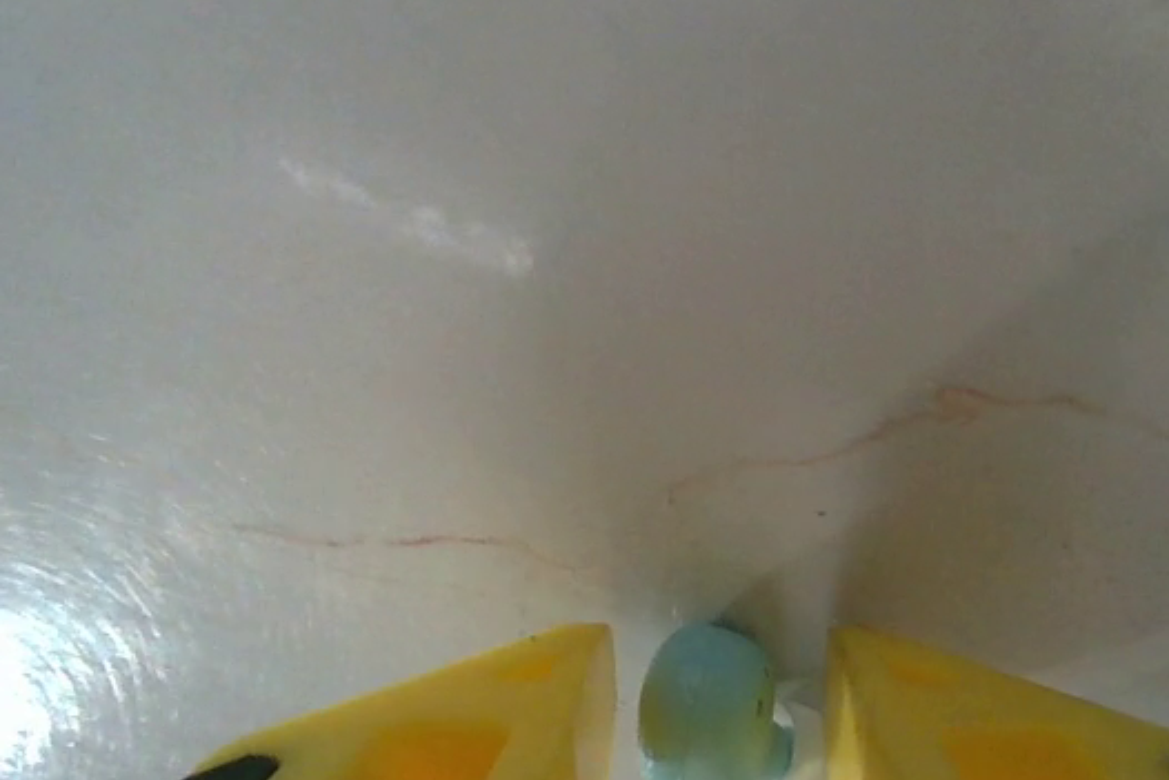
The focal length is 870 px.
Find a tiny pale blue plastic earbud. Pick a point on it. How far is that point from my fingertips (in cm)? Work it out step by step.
Where the fingertips would meet: at (719, 666), depth ≈ 9.4 cm
Tiny pale blue plastic earbud: at (714, 743), depth ≈ 8.7 cm
Ahead = object depth - fingertip depth = 8.7 - 9.4 = -0.7 cm
Right of the fingertips ≈ -0.1 cm
Down from the fingertips ≈ 0.5 cm
Straight-line distance = √(ahead² + right² + down²) = √((-0.7)² + (-0.1)² + 0.5²) = 0.9 cm
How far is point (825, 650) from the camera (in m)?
0.10
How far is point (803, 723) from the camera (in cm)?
9.7
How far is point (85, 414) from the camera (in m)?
0.09
